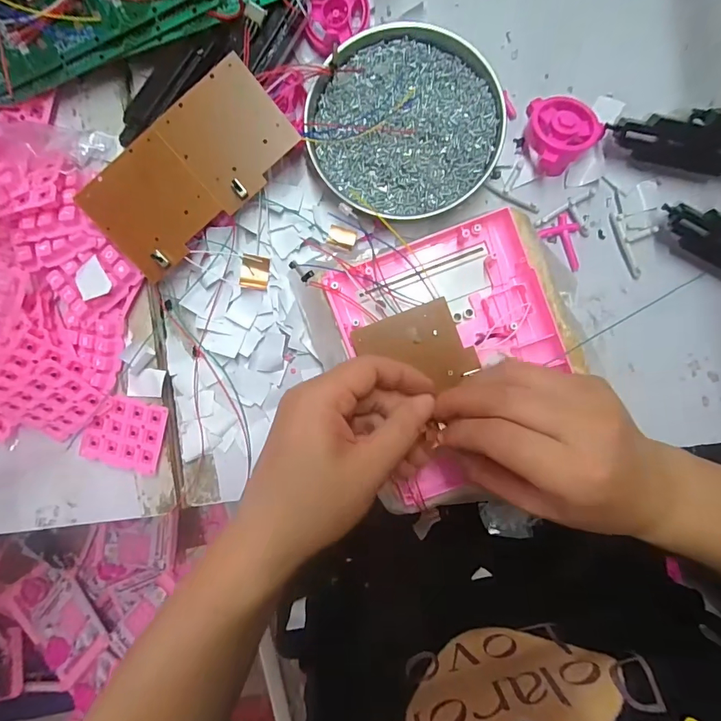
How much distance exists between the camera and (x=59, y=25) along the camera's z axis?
0.930 ft

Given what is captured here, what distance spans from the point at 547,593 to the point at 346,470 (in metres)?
0.268

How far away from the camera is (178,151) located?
288mm

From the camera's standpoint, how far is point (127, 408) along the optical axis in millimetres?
312

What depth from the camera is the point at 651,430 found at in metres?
0.322

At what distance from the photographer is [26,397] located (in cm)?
29.2

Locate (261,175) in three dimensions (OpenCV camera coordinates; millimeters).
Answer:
(-69, -129, 298)

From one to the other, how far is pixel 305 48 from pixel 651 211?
11.22 inches

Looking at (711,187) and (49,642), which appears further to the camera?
(49,642)

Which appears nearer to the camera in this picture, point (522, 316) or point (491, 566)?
point (522, 316)

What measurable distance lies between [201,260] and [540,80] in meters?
0.286

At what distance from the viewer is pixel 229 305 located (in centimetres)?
32.3

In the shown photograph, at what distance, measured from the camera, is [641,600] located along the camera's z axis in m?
0.309

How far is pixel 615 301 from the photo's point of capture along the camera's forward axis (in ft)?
1.047

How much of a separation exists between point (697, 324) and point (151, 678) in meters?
0.426

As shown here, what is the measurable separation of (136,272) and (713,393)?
0.429 metres

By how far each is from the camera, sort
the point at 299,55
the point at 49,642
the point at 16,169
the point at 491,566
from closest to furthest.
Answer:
the point at 16,169
the point at 299,55
the point at 491,566
the point at 49,642

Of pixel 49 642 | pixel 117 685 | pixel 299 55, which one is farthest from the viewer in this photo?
pixel 49 642

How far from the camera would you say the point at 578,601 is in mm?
343

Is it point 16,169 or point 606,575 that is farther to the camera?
point 606,575

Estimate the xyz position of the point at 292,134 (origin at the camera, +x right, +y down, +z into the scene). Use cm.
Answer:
(-4.7, -15.6, 29.5)

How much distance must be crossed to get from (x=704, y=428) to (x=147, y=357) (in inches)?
16.36

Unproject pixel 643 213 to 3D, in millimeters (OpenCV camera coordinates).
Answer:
(207, -107, 312)
